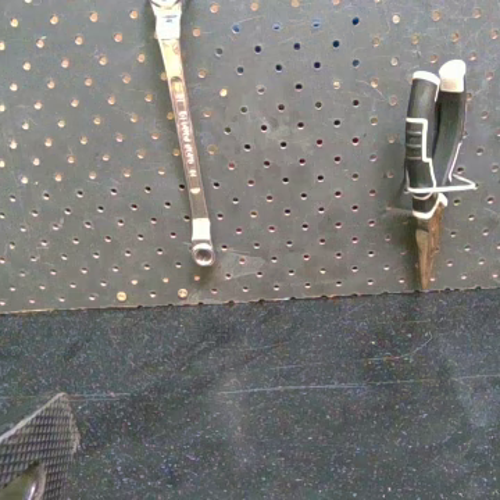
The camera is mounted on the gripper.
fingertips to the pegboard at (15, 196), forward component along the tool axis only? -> 238 mm
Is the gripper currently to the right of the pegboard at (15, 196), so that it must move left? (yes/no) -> yes
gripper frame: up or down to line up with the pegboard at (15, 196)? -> down
